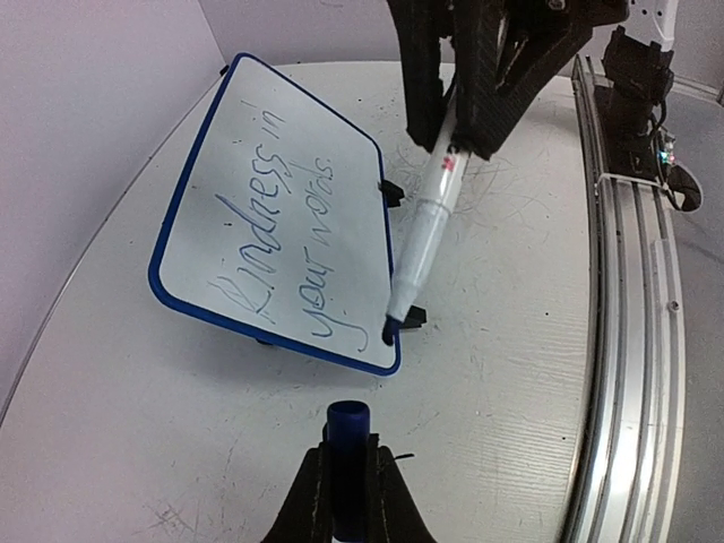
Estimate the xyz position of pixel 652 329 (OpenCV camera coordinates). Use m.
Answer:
(0.287, 0.062, 0.288)

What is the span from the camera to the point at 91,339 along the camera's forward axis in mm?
435

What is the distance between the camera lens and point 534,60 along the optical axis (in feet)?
0.313

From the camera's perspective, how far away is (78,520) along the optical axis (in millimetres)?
299

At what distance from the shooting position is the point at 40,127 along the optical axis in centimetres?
43.0

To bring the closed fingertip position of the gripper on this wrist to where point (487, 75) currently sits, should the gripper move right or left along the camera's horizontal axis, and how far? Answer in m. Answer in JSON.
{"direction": "right", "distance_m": 0.034}

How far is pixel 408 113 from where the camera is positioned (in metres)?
0.100

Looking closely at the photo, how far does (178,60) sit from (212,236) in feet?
2.068

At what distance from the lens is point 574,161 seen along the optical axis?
16.93 inches

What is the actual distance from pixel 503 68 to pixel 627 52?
39.9 cm

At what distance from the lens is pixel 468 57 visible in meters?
0.083

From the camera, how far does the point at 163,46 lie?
0.606 metres

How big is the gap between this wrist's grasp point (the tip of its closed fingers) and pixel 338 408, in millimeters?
17

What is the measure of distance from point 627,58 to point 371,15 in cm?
44.8

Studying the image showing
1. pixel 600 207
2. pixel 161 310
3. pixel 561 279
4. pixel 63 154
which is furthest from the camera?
pixel 63 154

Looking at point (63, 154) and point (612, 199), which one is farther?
point (63, 154)

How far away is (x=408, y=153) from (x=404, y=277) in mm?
431

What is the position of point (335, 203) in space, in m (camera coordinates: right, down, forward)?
(-0.015, -0.056, 0.349)

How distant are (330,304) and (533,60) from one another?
22.6 cm

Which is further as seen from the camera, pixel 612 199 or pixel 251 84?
pixel 612 199

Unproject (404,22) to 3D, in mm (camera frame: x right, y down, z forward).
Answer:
(15, -71, 98)

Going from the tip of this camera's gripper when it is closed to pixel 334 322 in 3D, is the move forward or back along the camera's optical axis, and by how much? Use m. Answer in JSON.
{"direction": "forward", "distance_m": 0.191}

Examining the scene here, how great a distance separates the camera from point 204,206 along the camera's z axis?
239mm

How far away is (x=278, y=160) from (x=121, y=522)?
1.339 ft

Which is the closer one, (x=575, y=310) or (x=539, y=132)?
(x=575, y=310)

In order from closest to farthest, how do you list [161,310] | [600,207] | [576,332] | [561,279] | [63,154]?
1. [576,332]
2. [561,279]
3. [600,207]
4. [161,310]
5. [63,154]

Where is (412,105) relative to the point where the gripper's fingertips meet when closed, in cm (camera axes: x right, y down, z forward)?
(1.6, -9.5, 0.6)
